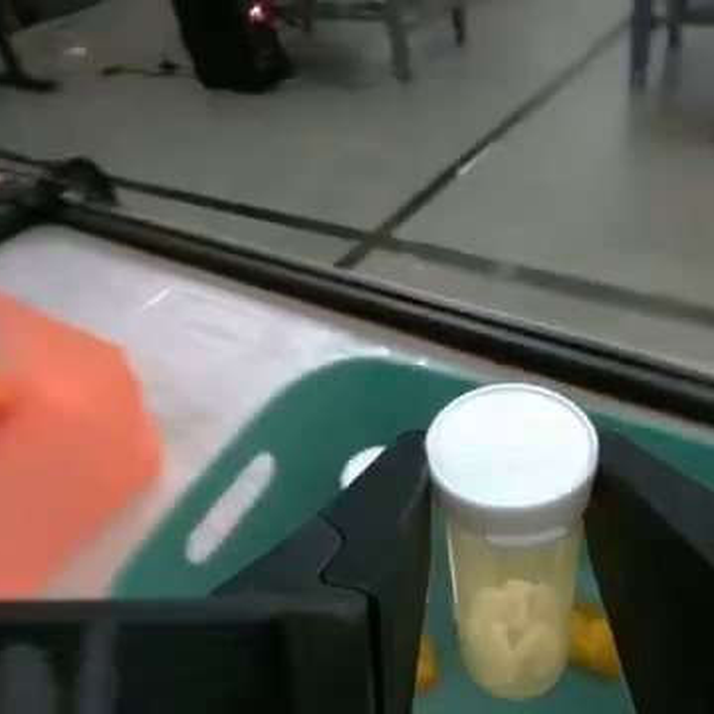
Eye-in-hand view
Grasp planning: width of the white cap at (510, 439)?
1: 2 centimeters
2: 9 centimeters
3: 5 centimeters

1

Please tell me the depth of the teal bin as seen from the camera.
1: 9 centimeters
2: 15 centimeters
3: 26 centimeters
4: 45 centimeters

3

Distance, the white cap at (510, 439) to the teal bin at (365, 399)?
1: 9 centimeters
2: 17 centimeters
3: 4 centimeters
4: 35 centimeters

2

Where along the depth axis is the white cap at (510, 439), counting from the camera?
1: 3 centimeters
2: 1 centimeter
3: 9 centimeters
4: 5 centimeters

3

